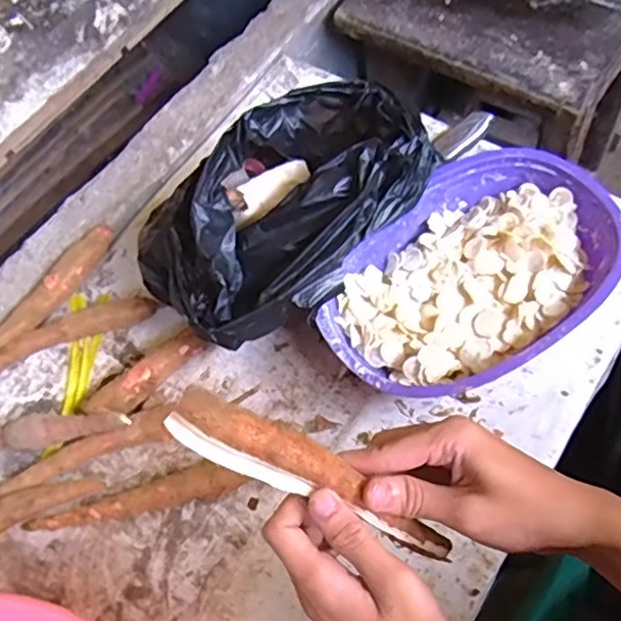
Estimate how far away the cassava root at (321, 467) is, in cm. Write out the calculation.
Edges: (166, 417), (451, 543)
True span ≈ 17.5 cm
Apparent span = √((451 - 166)² + (543 - 417)²) = 312 px
Focal length ≈ 630 px
Depth = focal length · true span / apparent span = 630 · 17.5 / 312 = 35.3 cm
